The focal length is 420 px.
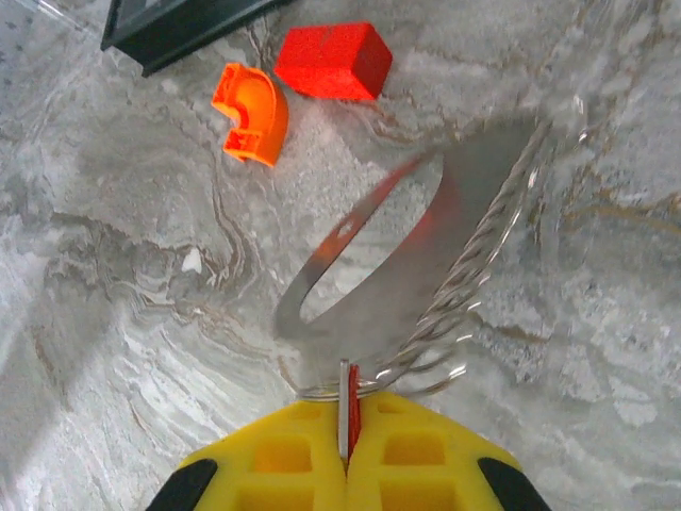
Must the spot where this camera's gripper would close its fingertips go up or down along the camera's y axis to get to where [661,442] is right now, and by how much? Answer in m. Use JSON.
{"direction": "down", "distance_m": 0.026}

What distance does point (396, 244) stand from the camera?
0.680 ft

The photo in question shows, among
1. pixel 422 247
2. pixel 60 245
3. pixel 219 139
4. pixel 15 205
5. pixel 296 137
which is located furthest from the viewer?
pixel 15 205

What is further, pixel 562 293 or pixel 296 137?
pixel 296 137

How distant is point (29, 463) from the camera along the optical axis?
33.8 centimetres

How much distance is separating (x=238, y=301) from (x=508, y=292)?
157 mm

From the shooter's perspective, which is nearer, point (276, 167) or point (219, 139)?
point (276, 167)

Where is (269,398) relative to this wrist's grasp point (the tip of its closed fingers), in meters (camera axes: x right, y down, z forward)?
(-0.040, 0.042, 0.132)

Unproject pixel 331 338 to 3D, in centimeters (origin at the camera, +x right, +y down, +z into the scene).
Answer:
(-0.5, 4.2, 21.3)

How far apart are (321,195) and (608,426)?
0.563 ft

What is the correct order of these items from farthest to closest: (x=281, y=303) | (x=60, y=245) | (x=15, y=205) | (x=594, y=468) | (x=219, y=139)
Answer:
(x=15, y=205) > (x=60, y=245) > (x=219, y=139) > (x=281, y=303) > (x=594, y=468)

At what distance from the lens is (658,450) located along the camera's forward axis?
136mm

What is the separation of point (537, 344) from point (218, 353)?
0.180 m

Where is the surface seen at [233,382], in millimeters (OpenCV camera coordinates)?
(-63, 74, 242)

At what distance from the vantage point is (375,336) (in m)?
0.201

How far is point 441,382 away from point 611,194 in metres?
0.103

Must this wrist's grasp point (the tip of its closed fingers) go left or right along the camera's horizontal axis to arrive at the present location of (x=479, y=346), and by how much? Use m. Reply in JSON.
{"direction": "right", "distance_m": 0.057}

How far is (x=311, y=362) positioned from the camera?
0.709ft

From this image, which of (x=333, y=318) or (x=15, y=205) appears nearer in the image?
(x=333, y=318)

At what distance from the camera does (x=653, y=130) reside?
0.523ft

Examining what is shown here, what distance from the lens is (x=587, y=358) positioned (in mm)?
153

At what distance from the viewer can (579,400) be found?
15.1 cm

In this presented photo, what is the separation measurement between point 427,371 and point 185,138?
26.4 centimetres

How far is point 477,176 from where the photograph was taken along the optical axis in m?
0.192

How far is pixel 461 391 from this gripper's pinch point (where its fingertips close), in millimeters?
97

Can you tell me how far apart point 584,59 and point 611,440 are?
6.11 inches

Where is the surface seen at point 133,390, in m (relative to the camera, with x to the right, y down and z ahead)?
(-0.147, 0.094, 0.290)
